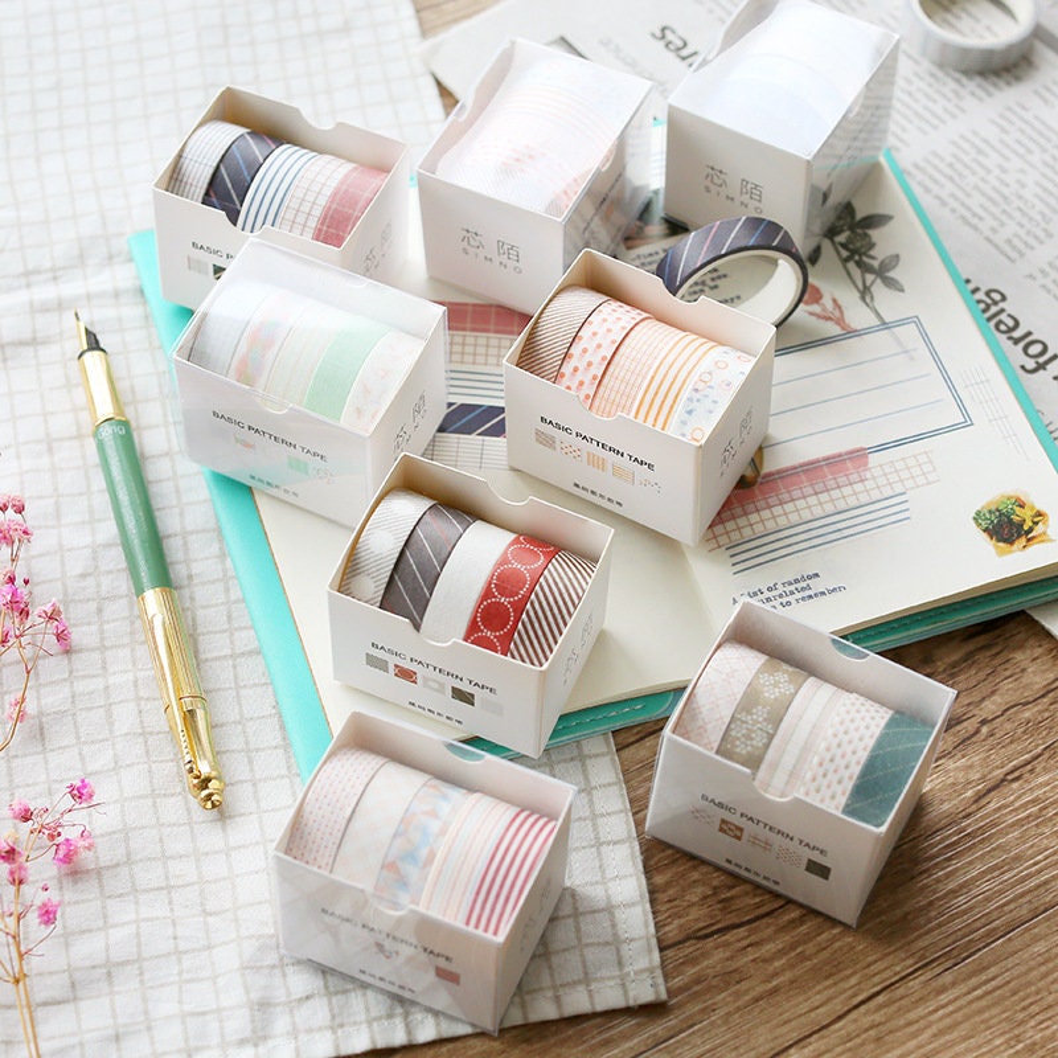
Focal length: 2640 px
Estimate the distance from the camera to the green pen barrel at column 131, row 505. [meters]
0.760

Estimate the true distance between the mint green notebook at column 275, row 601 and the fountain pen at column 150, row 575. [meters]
0.036

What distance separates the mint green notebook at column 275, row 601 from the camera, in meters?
0.749

